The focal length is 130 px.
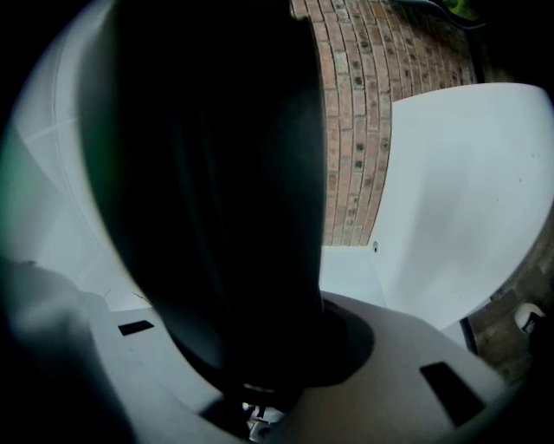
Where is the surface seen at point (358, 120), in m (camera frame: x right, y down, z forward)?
(0.387, -0.491, 0.486)

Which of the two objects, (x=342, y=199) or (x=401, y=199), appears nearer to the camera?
(x=401, y=199)

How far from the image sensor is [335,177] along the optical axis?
0.67 meters

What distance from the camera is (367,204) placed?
2.306ft

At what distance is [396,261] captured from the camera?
1.671 feet

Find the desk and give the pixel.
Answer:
[460,199]

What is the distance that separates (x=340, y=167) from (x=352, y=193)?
0.17m

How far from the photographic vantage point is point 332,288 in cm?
71.3

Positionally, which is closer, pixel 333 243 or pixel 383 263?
pixel 383 263

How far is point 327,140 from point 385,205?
474 mm

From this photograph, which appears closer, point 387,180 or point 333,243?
point 387,180

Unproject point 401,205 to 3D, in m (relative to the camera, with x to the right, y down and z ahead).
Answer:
(0.573, -0.079, 0.485)

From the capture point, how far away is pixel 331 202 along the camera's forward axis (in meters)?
0.76

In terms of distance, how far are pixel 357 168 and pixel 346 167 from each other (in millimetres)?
57

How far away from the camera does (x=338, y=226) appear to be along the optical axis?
840 millimetres

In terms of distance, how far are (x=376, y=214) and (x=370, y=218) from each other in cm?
3.9

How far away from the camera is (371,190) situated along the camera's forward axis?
653mm

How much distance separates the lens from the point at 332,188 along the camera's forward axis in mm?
712
